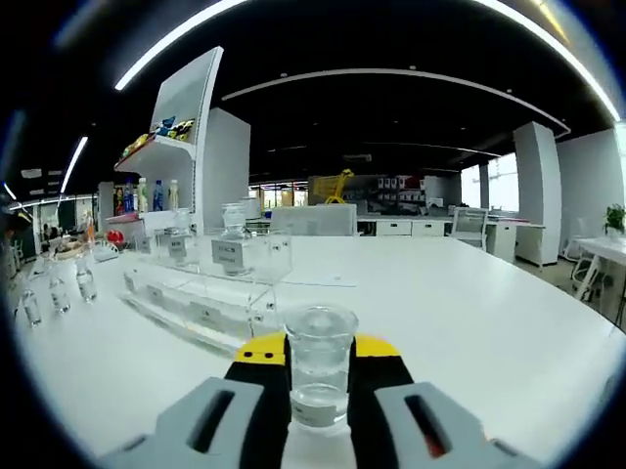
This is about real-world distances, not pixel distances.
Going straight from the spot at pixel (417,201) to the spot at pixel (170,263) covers 515 centimeters.
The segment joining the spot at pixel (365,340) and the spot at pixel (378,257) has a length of 51 centimeters.
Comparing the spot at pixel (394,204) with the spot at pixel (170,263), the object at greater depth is the spot at pixel (394,204).
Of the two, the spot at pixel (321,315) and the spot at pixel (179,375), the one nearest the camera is the spot at pixel (321,315).
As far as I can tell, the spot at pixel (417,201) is 463 centimeters from the camera.
